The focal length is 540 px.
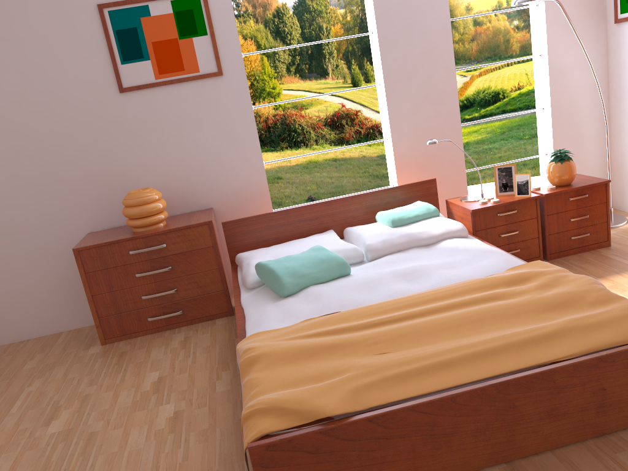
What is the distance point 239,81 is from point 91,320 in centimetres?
187

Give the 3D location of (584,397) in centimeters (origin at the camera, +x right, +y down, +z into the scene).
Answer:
(87, 52, 175)

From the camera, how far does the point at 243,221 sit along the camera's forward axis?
3.43 meters

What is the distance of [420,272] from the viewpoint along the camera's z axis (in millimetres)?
2662

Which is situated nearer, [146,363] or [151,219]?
[146,363]

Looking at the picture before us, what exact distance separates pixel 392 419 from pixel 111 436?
1.32m

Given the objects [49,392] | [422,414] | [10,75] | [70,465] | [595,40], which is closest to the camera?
[422,414]

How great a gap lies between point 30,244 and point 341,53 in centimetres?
353

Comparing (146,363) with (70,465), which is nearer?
(70,465)

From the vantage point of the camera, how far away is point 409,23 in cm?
357

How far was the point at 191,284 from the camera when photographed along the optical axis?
10.8ft

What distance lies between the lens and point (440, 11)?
11.8 ft

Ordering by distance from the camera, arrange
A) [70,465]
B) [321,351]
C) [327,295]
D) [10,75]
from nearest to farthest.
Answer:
[321,351] → [70,465] → [327,295] → [10,75]

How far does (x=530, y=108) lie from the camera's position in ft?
18.4

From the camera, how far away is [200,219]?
10.8ft

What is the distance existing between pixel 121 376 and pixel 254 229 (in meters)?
1.17

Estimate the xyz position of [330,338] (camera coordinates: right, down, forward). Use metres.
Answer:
(0.06, 0.39, 2.08)

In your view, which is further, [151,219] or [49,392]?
[151,219]

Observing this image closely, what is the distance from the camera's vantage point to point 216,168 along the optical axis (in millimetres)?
3572

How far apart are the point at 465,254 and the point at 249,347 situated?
1316 millimetres

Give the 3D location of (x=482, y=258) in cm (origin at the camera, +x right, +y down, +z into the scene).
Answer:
(84, 12, 273)

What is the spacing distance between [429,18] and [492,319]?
7.70 feet

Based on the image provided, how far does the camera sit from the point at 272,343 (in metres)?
2.13
